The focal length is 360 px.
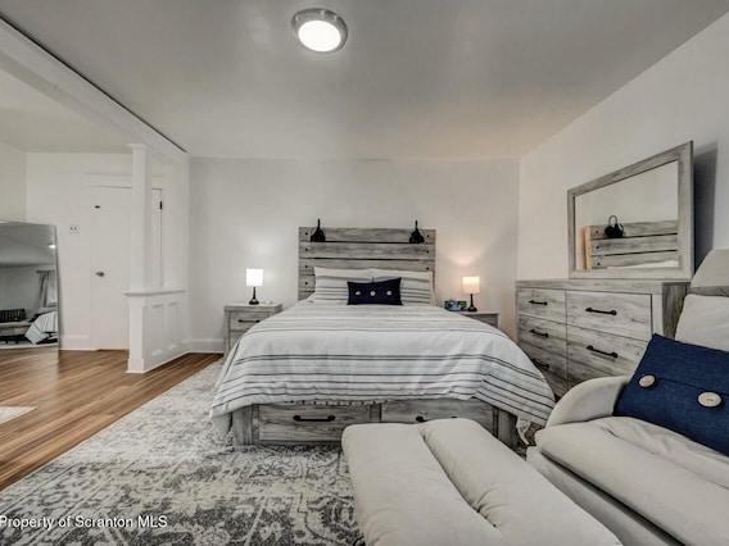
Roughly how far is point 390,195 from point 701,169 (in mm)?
2828

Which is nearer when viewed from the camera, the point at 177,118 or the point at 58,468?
the point at 58,468

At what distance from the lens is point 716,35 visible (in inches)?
80.8

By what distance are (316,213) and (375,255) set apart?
0.89m

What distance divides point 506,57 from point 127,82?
2.73 metres

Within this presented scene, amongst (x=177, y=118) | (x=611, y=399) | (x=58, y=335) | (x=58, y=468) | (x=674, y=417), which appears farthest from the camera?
(x=58, y=335)

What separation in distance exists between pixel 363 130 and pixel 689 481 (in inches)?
131

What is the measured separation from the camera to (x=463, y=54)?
2292 mm

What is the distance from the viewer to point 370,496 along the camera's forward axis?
929 millimetres

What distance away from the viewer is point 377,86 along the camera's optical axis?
2.67 metres

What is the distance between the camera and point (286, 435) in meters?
2.00

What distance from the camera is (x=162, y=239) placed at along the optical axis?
4.45 m

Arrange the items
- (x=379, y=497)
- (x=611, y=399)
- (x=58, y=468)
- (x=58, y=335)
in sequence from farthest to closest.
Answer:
(x=58, y=335)
(x=58, y=468)
(x=611, y=399)
(x=379, y=497)

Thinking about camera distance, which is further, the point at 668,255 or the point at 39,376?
the point at 39,376

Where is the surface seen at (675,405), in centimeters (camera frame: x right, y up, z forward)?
(105, -45, 124)

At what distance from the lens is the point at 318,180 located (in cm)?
439

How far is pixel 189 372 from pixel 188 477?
2029 millimetres

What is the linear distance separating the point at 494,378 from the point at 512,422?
0.27 m

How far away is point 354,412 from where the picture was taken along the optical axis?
6.65 feet

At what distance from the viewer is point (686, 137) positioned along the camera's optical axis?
2247 mm

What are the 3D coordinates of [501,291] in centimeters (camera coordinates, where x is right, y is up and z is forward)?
(167, -23, 443)

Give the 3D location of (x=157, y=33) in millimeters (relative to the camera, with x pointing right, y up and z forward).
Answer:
(-1232, 1419, 2100)
